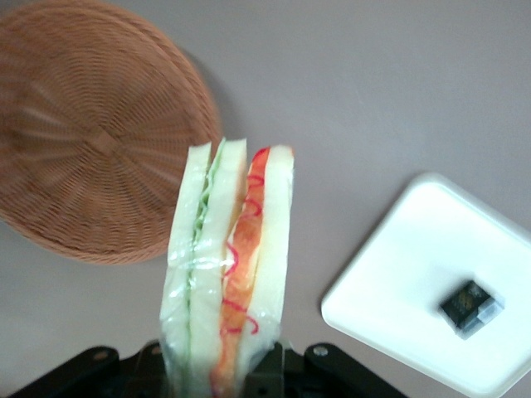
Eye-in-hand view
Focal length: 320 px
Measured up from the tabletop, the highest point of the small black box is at 4.4cm.
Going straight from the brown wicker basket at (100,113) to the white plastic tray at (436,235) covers 47.9cm.
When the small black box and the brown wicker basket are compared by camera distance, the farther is the small black box.
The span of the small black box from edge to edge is 6.5cm.
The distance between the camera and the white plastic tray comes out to 45.9cm.
